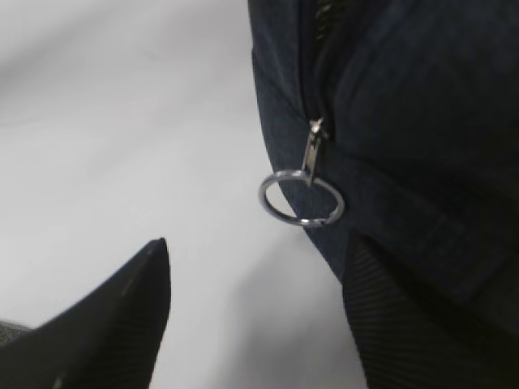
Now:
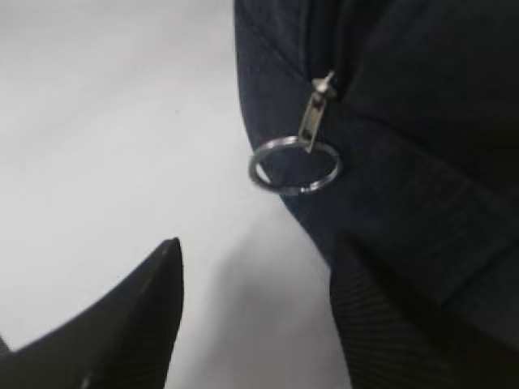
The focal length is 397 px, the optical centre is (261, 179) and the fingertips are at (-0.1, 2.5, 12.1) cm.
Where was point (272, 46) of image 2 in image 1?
[280, 94]
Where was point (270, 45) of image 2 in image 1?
[278, 94]
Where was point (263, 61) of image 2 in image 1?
[275, 106]
